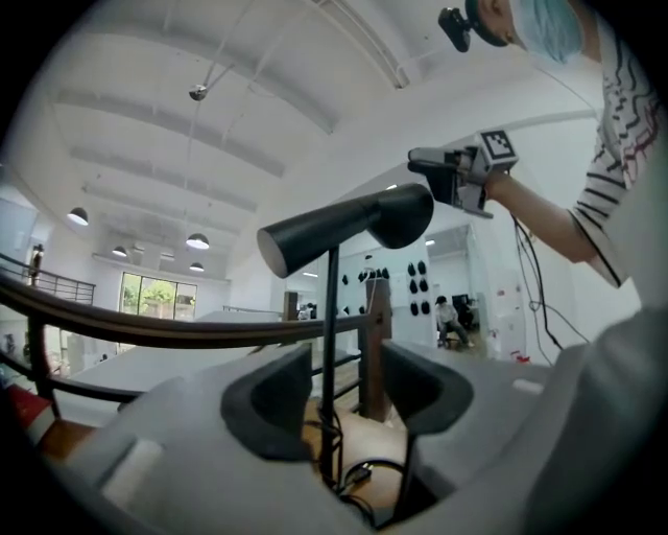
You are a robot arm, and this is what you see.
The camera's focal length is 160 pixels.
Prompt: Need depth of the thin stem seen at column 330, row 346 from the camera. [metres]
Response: around 0.14 m

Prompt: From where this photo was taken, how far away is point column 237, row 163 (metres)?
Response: around 2.53 m

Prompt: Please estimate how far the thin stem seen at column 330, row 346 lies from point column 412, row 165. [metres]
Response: around 0.29 m

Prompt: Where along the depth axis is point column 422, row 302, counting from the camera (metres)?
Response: around 2.73 m

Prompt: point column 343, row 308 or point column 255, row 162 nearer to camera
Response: point column 255, row 162

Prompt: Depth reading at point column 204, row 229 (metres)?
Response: around 4.16 m

